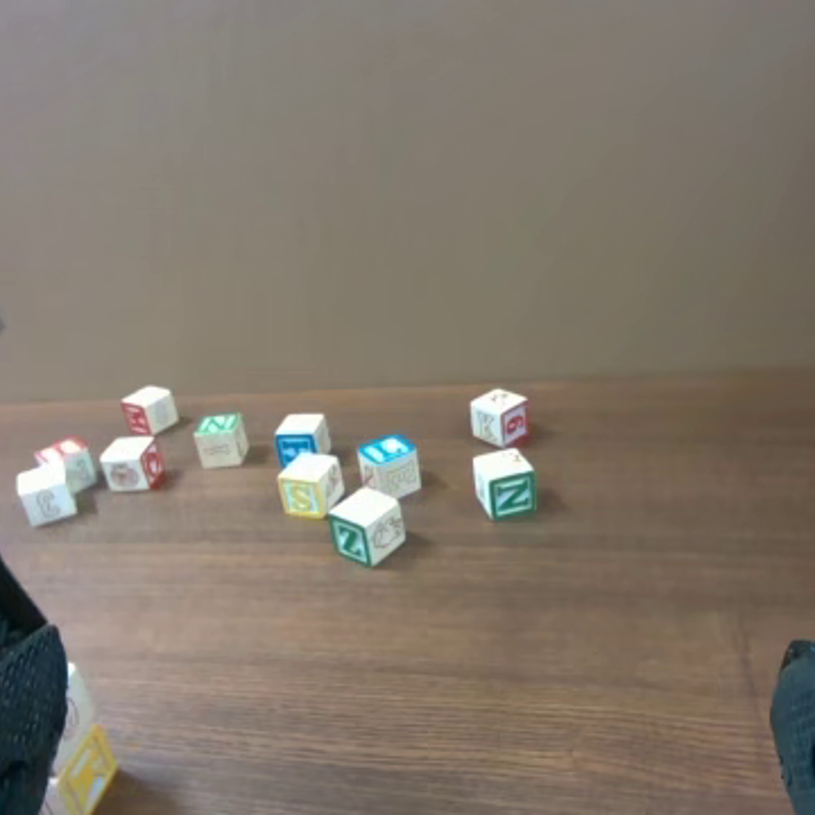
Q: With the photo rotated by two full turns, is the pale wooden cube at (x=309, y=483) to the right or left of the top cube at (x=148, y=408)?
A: right
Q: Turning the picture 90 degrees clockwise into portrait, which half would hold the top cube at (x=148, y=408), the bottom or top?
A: top
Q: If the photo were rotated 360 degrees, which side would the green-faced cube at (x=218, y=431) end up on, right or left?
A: left
